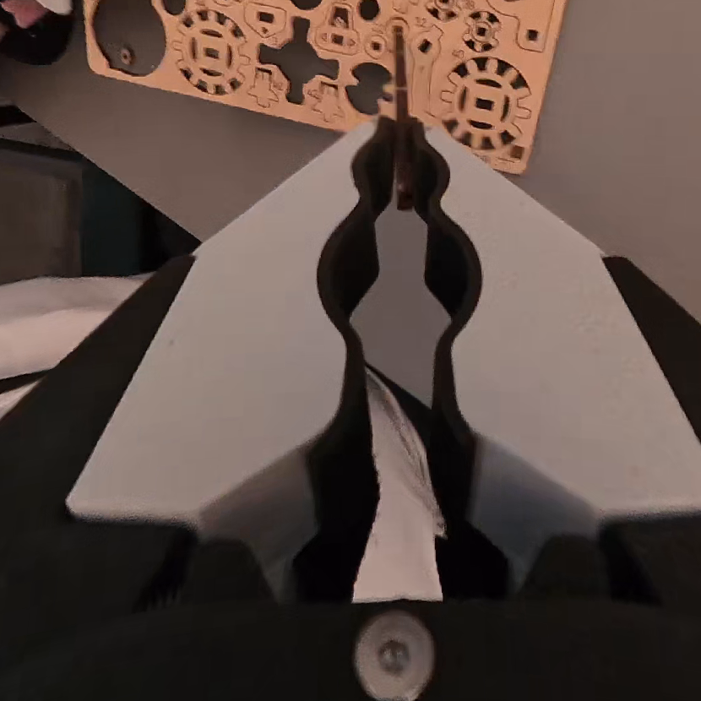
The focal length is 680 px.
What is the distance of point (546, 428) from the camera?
7.4 centimetres

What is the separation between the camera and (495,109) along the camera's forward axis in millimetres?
202

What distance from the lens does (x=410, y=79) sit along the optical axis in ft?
0.68

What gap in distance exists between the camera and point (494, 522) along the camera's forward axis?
0.254ft
